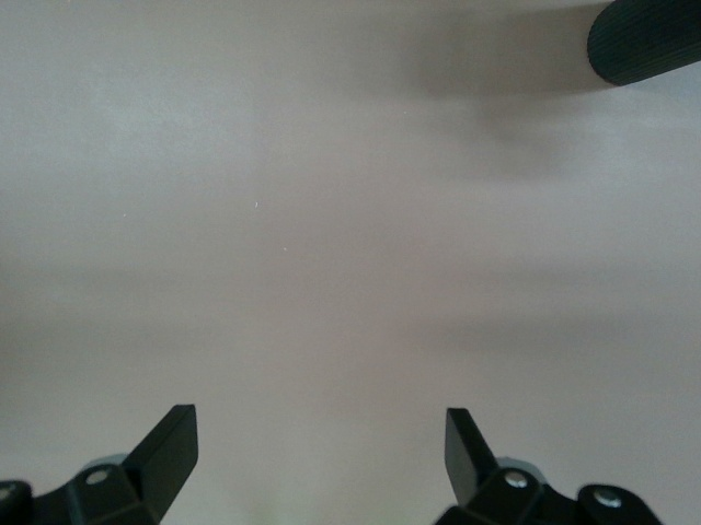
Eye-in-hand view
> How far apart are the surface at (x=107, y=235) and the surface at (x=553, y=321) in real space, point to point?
23.8 inches
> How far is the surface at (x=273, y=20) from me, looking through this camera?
19.6 inches
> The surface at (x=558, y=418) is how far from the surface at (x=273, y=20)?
25.6 inches
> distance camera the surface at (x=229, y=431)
24.1 inches
